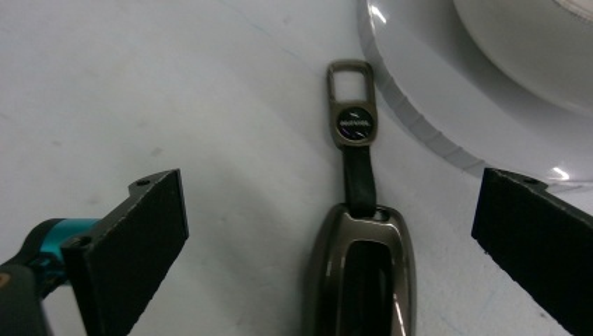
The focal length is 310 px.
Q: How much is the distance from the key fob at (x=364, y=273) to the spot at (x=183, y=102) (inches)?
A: 4.2
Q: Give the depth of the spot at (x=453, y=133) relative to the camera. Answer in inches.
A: 5.0
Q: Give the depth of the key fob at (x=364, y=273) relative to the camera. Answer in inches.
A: 4.5
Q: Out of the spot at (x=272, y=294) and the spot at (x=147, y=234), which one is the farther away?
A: spot at (x=272, y=294)
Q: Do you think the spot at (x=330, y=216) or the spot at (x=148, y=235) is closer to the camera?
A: spot at (x=148, y=235)
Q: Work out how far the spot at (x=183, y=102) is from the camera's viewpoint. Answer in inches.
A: 5.5
